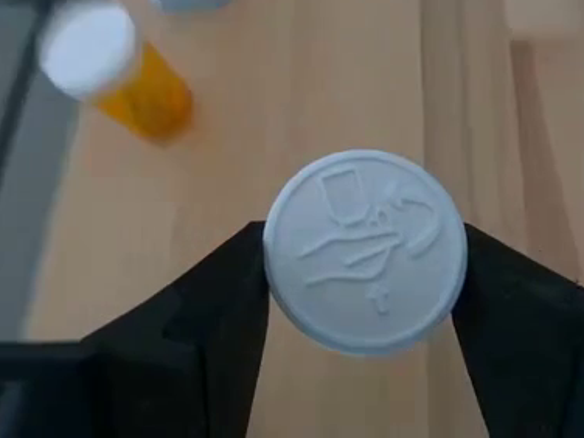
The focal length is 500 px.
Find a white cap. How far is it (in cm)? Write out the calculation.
Location: (365, 249)
Opposite edges: (365, 149), (365, 354)
Apparent size = 354 - 149 = 205 px
True size ≈ 3.8 cm
Distance = focal length * true size / apparent size = 500 * 3.8 / 205 = 9.3 cm
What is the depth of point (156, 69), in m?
0.235
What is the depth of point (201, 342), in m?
0.060
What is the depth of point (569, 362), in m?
0.062
